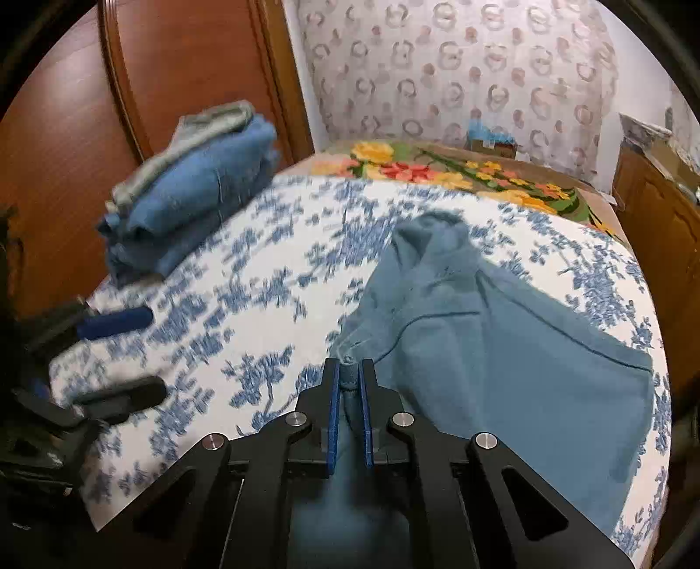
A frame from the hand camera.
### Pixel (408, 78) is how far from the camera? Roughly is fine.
Roughly 1.41 m.

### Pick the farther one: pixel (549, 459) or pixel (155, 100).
Pixel (155, 100), it's more distant.

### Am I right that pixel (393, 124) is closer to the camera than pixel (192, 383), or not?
No.

